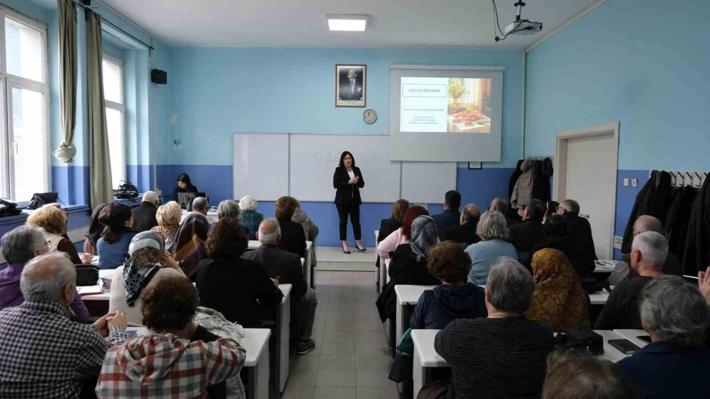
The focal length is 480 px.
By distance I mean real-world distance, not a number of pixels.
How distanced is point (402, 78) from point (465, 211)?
3.87 metres

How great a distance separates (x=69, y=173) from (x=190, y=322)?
4918mm

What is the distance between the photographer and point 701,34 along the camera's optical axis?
406cm

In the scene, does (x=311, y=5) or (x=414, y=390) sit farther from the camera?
(x=311, y=5)

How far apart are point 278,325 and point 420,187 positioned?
544 cm

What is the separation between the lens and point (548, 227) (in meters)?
3.23

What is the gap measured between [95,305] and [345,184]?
182 inches

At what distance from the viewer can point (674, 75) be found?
173 inches

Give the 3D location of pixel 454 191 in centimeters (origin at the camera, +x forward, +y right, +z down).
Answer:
(518, 107, -8)

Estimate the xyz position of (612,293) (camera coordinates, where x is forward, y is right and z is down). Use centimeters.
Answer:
(254, 136, 50)

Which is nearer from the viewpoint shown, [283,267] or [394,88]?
[283,267]

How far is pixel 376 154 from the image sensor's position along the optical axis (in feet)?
26.8

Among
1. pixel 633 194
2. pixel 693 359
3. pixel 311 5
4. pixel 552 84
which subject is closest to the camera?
pixel 693 359

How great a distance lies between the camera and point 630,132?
5090 mm

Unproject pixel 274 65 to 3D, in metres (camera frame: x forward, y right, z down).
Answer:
(8.12, -1.36, -2.26)

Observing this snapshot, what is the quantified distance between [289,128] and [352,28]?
6.93ft

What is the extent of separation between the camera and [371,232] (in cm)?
827

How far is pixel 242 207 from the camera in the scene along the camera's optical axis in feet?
16.8

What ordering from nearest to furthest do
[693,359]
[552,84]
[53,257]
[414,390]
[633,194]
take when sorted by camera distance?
[693,359]
[53,257]
[414,390]
[633,194]
[552,84]

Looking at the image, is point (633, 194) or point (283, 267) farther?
point (633, 194)

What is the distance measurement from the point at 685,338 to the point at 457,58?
23.6 feet

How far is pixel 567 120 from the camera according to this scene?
6551 mm

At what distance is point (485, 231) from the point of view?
11.3ft
